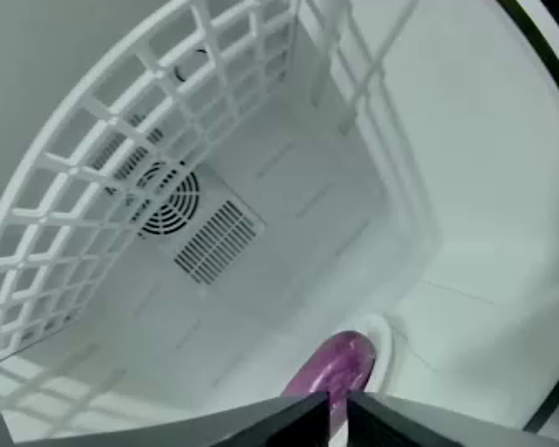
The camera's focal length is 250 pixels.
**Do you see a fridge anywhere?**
Yes

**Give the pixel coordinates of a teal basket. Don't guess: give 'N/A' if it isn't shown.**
N/A

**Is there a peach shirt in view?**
No

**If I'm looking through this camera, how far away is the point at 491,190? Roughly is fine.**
Approximately 5 in

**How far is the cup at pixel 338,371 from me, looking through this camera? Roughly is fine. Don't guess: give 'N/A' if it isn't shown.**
N/A

